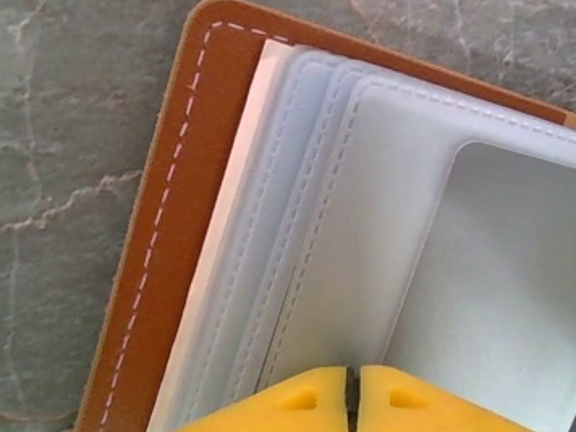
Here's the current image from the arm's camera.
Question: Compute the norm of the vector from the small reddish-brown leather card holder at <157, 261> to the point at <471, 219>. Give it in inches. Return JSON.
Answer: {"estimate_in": 1.7}

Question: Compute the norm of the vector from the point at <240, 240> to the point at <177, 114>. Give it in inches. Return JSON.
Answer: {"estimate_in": 0.7}

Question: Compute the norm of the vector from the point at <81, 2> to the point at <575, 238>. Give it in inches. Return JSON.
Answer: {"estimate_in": 3.1}

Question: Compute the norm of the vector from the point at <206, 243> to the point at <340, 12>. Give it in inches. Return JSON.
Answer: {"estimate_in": 1.4}

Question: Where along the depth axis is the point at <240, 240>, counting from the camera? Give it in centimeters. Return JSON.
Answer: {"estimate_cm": 8.6}

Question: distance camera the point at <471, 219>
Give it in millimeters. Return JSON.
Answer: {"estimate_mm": 91}

